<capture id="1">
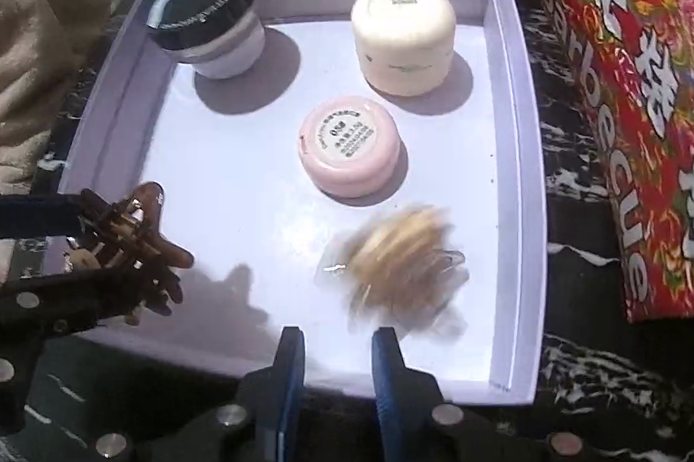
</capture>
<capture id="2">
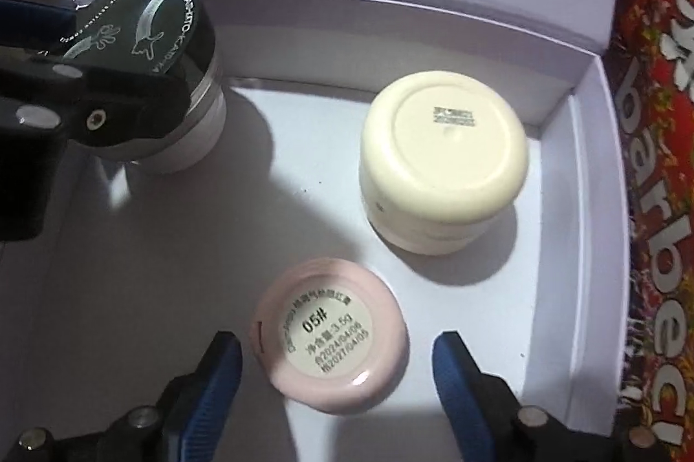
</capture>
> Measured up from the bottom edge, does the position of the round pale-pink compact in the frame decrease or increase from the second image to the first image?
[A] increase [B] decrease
[A]
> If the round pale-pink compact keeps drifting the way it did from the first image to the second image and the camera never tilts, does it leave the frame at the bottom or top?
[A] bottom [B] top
[A]
